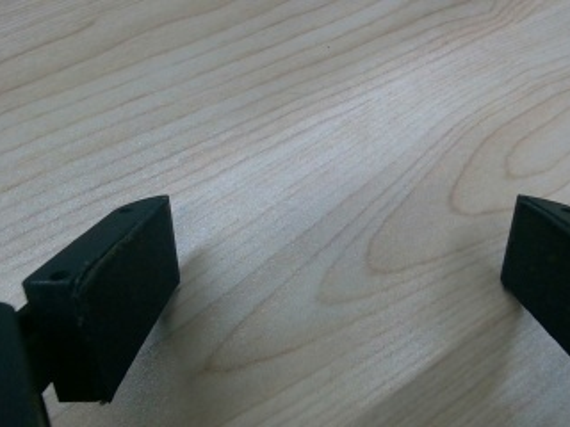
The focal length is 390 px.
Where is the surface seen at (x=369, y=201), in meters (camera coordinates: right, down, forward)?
(0.027, -0.004, 0.120)

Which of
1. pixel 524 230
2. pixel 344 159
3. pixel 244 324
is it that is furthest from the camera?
pixel 344 159

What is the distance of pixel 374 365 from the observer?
0.326ft

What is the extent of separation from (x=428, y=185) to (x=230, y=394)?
0.276 ft

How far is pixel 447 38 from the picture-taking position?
0.491 ft

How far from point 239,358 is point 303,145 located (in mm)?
69

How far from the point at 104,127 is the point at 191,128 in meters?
0.03

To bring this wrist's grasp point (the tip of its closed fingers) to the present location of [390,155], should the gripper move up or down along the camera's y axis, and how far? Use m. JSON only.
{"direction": "up", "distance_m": 0.027}

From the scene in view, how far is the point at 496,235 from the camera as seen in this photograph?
4.46 inches

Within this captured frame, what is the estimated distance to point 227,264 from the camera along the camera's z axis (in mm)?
113

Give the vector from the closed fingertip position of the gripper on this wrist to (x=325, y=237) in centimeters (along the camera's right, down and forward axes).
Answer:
(-0.5, 0.0, 0.3)

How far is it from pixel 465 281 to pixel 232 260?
2.66 inches

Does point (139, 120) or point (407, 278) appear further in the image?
point (139, 120)

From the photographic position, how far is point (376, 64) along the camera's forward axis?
0.14 meters

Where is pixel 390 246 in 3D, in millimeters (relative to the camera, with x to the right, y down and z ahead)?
(32, 10, 113)

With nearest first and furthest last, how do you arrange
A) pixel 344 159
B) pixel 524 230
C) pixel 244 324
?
pixel 524 230
pixel 244 324
pixel 344 159

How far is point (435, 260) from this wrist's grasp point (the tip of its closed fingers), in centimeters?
2.8

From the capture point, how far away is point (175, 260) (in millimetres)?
106

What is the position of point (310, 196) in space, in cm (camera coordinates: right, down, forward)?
(0.8, -0.5, 12.1)

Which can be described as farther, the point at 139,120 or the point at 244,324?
the point at 139,120

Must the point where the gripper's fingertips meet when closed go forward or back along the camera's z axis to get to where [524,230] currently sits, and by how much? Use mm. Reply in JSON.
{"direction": "back", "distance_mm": 27}

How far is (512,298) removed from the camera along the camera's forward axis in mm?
105

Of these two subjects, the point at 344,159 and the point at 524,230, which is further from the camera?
the point at 344,159

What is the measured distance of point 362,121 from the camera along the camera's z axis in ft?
0.44

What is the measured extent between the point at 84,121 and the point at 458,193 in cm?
12.8

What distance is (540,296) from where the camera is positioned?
0.268 feet

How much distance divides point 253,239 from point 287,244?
0.01m
